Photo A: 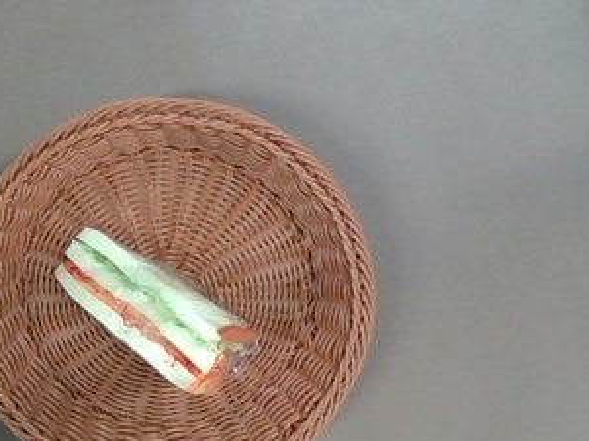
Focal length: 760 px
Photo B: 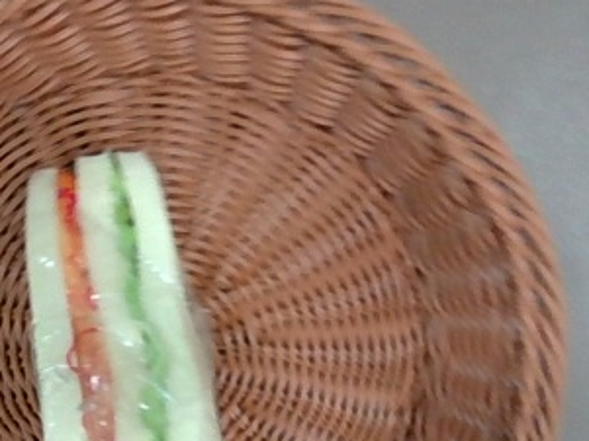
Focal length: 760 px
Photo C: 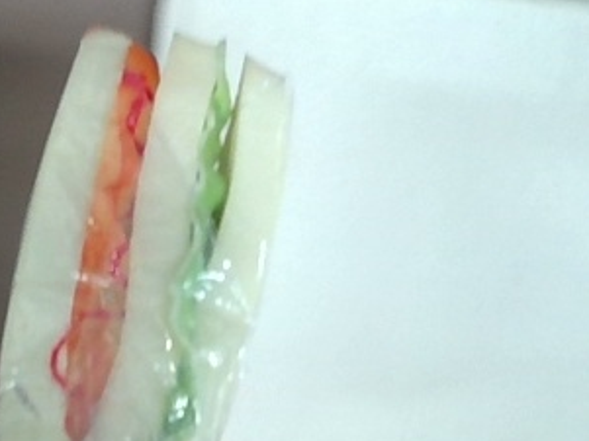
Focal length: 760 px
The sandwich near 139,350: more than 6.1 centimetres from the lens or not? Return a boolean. true
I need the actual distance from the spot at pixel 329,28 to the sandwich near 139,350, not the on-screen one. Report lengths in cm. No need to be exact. 25
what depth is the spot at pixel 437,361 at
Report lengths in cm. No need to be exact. 41
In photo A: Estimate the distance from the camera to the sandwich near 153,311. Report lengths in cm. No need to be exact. 48
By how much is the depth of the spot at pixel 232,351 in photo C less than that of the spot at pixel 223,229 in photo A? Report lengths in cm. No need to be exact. 44
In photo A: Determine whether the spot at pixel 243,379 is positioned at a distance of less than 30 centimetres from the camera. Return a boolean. false
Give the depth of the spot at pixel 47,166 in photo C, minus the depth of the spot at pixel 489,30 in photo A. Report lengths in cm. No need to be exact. -45
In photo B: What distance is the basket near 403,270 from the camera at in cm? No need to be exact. 31
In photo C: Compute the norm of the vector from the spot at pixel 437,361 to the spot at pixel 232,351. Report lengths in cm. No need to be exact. 30
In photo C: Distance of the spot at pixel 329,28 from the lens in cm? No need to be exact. 34
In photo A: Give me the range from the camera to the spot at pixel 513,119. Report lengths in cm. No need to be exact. 60
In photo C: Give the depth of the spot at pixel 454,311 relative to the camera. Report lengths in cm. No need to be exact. 40
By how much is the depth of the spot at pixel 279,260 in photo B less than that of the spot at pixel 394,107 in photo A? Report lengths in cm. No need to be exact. 28
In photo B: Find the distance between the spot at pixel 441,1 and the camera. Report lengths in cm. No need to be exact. 31
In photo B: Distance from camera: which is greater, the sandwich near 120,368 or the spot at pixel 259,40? spot at pixel 259,40
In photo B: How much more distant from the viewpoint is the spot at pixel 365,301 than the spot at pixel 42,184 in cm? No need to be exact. 4
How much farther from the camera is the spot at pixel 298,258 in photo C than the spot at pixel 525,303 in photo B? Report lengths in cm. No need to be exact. 11
